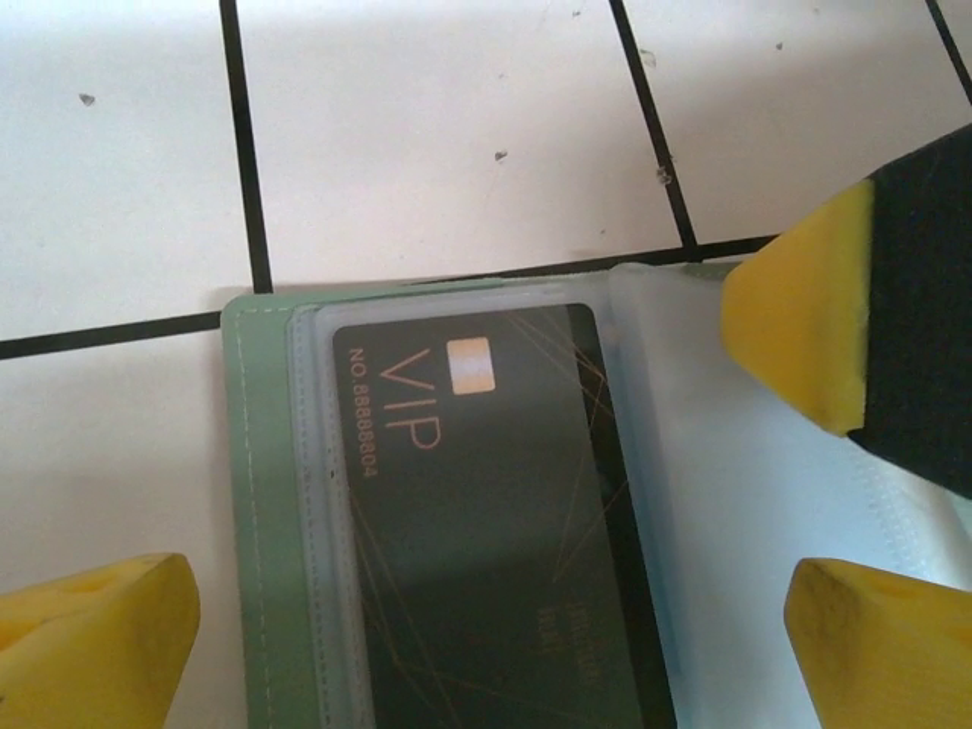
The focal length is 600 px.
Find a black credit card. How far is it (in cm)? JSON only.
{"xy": [508, 599], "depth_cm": 10.9}
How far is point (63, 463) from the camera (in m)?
0.114
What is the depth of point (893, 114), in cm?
16.5
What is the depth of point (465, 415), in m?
0.118
